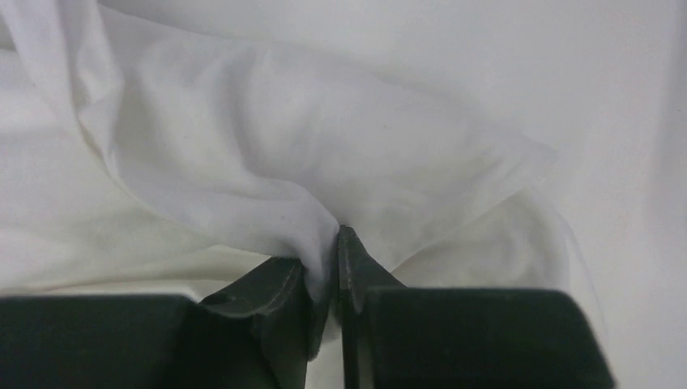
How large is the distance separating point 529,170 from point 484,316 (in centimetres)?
15.9

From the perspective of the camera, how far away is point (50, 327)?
3.3 centimetres

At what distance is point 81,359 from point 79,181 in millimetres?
143

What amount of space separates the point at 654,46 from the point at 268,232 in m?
0.28

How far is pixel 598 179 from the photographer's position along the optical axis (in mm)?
229

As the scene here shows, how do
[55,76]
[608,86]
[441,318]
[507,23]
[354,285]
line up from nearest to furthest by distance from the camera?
[441,318]
[354,285]
[55,76]
[507,23]
[608,86]

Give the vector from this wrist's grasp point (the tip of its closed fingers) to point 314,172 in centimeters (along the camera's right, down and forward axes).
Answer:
(-0.6, -2.7, 1.3)

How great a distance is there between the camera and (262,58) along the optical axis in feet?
0.52

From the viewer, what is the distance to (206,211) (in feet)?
0.45

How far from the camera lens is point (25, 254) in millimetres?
144

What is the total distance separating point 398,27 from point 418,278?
0.433ft

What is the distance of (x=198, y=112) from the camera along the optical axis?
146 millimetres

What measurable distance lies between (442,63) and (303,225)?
0.416 feet

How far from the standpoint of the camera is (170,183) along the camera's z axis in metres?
0.14

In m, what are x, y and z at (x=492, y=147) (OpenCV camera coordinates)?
(0.075, -0.022, 0.169)

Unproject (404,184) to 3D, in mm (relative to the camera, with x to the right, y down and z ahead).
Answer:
(31, -4, 166)

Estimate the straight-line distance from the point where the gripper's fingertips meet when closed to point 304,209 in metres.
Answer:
0.02

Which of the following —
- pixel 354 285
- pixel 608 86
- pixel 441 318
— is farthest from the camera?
pixel 608 86

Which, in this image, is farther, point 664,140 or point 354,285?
point 664,140

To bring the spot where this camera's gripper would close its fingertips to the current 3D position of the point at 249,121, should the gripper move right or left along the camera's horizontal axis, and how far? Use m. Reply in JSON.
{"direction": "left", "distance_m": 0.035}

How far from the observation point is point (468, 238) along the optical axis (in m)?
0.18

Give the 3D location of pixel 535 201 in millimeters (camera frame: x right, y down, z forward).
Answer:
(102, 5, 181)

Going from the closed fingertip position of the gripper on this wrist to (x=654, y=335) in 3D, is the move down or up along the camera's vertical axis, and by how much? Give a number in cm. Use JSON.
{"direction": "down", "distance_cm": 8.8}

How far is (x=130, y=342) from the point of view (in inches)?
1.24

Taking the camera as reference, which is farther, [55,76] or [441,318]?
[55,76]

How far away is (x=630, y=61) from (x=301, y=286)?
0.27 metres

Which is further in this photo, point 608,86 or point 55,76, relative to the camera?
point 608,86
